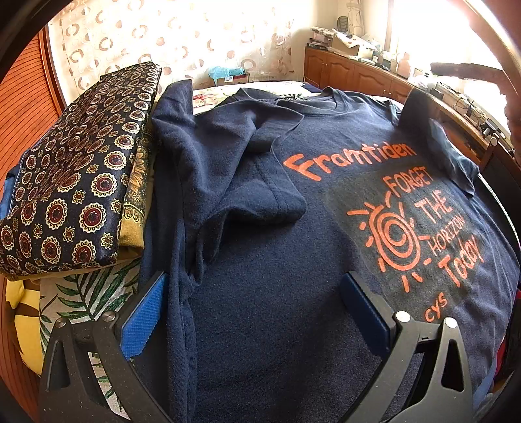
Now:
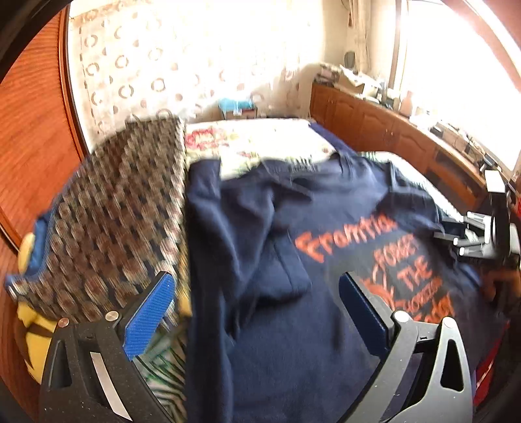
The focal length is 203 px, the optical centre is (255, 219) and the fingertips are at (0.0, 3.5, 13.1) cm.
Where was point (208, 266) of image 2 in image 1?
[172, 192]
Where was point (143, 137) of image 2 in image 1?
[115, 81]
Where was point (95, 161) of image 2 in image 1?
[67, 114]
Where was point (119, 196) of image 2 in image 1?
[81, 132]
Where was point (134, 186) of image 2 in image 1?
[97, 119]
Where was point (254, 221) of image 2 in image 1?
[230, 138]
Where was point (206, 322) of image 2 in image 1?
[162, 259]
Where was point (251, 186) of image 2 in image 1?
[228, 107]
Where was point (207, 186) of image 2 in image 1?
[176, 109]
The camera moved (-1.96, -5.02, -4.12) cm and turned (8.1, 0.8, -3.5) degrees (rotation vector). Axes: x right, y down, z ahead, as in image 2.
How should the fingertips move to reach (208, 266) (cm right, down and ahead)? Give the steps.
Match in image 1: (172, 192)
Lens distortion: too large to triangulate
Depth ~ 17.6 cm
Right of the camera ~ -4.2 cm
Down from the camera ~ 4.2 cm
Offset = (right, down, depth) - fingertips = (-4.2, 4.2, 17.6) - (0.0, 3.5, 13.1) = (-4.2, 0.7, 4.5) cm
Between the fingers? no
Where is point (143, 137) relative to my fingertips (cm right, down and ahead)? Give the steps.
Match in image 1: (115, 81)
Lens distortion: too large to triangulate
Depth ~ 23.6 cm
Right of the camera ~ -15.7 cm
Down from the camera ~ -11.7 cm
Offset = (right, down, depth) - fingertips = (-15.7, -11.7, 23.6) - (0.0, 3.5, 13.1) = (-15.7, -15.2, 10.5) cm
Between the fingers? no
